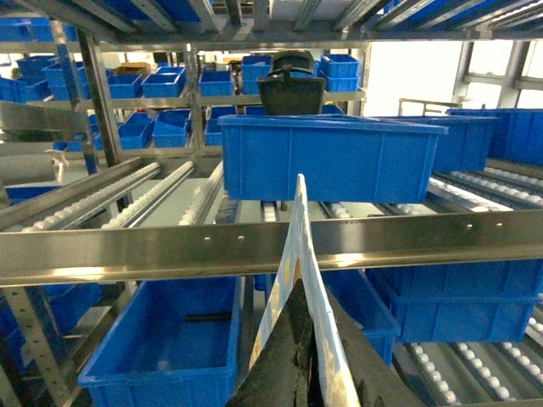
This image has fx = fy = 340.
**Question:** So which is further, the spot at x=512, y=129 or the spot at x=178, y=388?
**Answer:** The spot at x=512, y=129, by depth.

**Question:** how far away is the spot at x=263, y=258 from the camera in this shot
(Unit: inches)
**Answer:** 24.2 inches or so.

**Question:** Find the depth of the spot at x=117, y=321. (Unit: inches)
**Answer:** Depth: 38.2 inches.

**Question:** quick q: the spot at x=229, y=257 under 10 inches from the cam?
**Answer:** No.

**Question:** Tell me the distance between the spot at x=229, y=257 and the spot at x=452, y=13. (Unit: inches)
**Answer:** About 41.8 inches apart.

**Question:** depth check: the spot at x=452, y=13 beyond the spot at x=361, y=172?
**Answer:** Yes.

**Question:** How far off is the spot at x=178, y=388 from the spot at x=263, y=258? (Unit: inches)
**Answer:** Somewhere around 16.8 inches.

